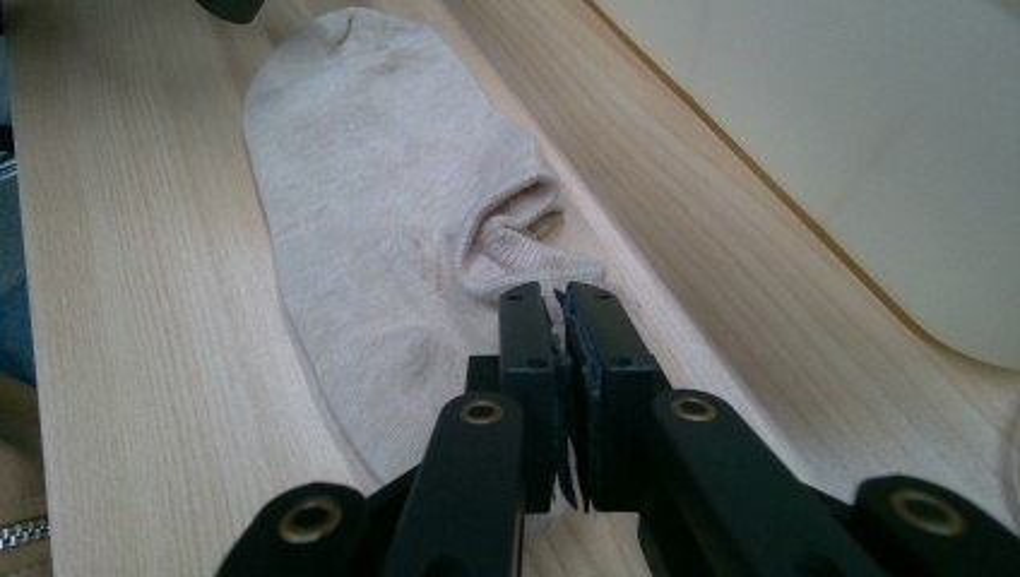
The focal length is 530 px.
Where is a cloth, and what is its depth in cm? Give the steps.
Location: (410, 188)
Opposite edges: (282, 288), (538, 150)
Apparent span = √((538 − 282)² + (288 − 150)²) = 291 px
Real span ≈ 8.5 cm
Distance = focal length × real span ÷ apparent span = 530 × 8.5 ÷ 291 = 15.5 cm
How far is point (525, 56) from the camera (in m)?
0.19
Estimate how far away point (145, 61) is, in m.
0.21
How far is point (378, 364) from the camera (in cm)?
13.8
